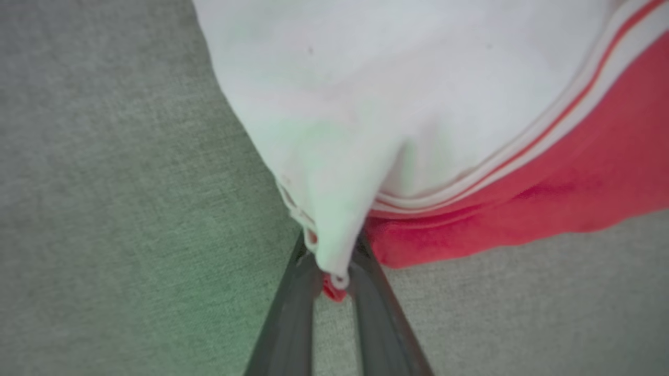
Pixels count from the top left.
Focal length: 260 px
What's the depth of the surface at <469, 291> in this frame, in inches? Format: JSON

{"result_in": 4.2}

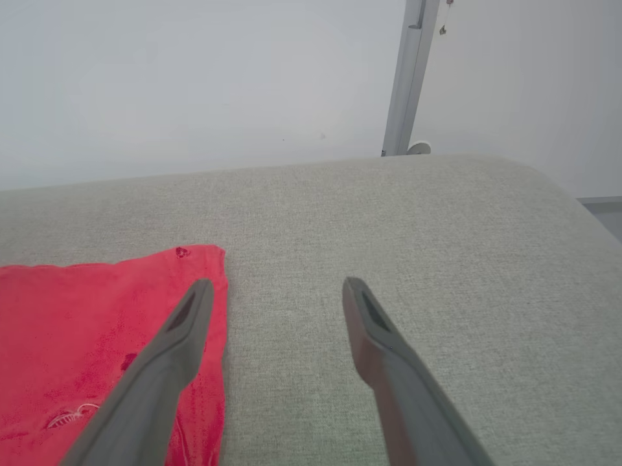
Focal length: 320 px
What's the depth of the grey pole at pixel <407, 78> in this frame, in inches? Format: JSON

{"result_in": 21.3}

